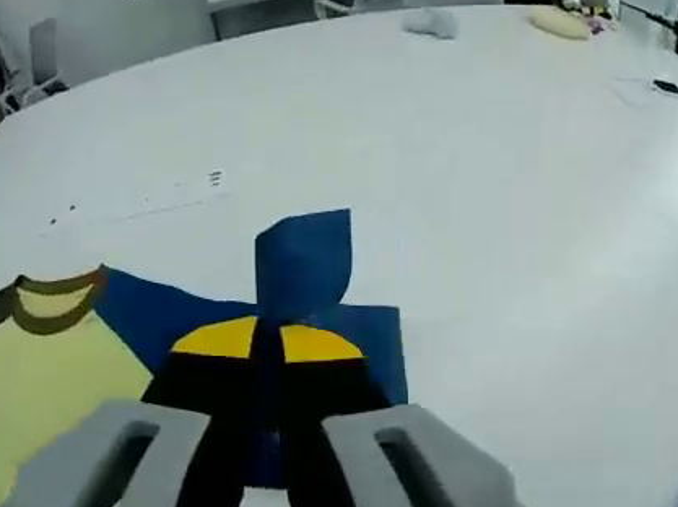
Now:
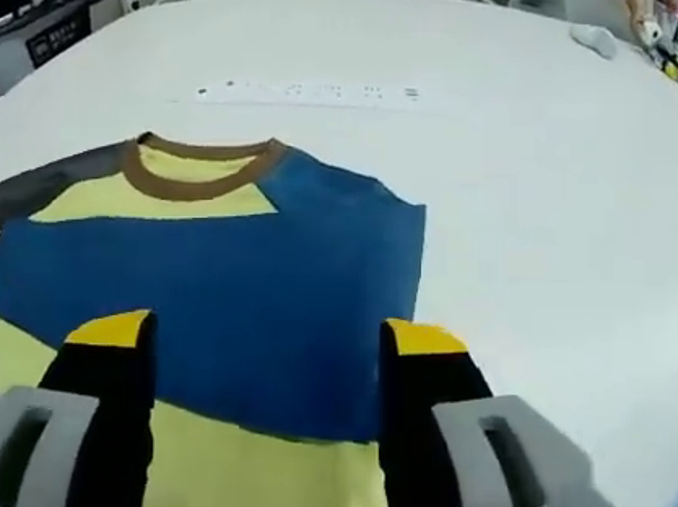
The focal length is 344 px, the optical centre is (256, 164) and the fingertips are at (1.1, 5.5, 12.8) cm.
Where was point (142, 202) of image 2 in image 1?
[28, 339]
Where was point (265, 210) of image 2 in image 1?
[105, 331]
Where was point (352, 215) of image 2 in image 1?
[163, 322]
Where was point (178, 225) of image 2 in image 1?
[55, 354]
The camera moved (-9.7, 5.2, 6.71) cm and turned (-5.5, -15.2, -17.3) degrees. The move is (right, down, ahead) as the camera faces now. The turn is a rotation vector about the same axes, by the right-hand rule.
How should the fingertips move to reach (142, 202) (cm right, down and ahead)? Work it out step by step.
Match in image 1: (28, 339)
Lens distortion: too large to triangulate
Depth by eye ≈ 24.1 cm
Right of the camera ≈ -8.4 cm
Down from the camera ≈ 2.8 cm
From the fingertips = (right, down, depth) − fingertips = (-8.4, 2.8, 24.1) − (1.1, 5.5, 12.8) = (-9.5, -2.7, 11.3) cm
Would the fingertips close on that exact spot? no
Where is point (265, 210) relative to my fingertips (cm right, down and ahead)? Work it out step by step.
Match in image 1: (105, 331)
Lens distortion: too large to triangulate
Depth by eye ≈ 22.2 cm
Right of the camera = (x − centre x) × depth ÷ focal length = (265 − 256) × 22.2 ÷ 344 = 0.6 cm
Down from the camera = (y − centre y) × depth ÷ focal length = (210 − 164) × 22.2 ÷ 344 = 3.0 cm
From the fingertips = (right, down, depth) − fingertips = (0.6, 3.0, 22.2) − (1.1, 5.5, 12.8) = (-0.5, -2.5, 9.4) cm
Would the fingertips close on that exact spot? no
